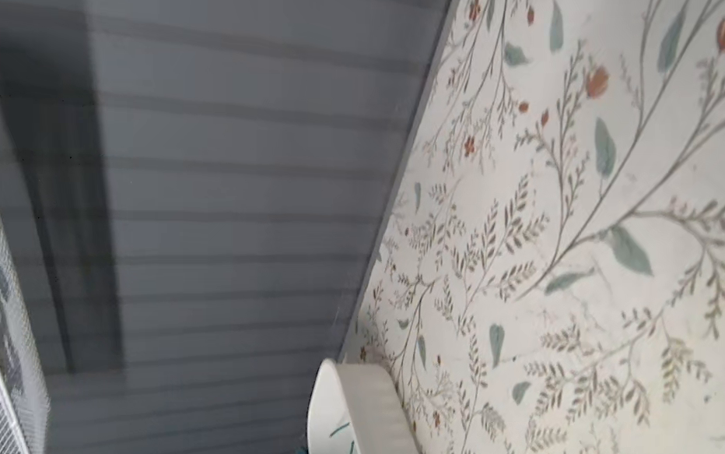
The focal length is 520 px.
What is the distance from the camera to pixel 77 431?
2.310 ft

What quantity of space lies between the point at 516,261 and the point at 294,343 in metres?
0.438

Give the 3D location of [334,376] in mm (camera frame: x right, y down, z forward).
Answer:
(-28, 142, 511)

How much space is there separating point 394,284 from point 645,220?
30.6 centimetres

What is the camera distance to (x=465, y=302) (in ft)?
1.355

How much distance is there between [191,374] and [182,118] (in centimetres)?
36.0

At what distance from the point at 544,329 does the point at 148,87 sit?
1.180 feet

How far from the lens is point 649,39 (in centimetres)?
26.6

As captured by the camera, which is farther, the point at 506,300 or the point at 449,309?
the point at 449,309

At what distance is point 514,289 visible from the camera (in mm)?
356

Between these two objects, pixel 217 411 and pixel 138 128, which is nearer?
pixel 138 128

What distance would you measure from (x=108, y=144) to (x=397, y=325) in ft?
1.008

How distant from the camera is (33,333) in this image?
581 mm

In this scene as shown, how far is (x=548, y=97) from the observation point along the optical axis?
1.093 feet

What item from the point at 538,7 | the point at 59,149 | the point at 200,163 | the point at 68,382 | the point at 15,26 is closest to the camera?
the point at 538,7

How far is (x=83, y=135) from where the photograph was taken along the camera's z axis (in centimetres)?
46.4

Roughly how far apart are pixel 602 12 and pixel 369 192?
32.9 cm

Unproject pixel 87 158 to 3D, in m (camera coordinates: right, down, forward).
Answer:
(-0.239, -0.052, 0.478)

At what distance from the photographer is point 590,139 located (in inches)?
11.76

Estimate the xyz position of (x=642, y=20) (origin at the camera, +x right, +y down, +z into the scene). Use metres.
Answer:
(0.139, -0.093, 0.270)

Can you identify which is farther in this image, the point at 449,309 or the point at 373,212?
the point at 373,212

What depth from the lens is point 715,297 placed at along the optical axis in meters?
0.224

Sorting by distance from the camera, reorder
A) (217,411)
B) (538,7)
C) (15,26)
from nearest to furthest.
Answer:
(538,7), (15,26), (217,411)
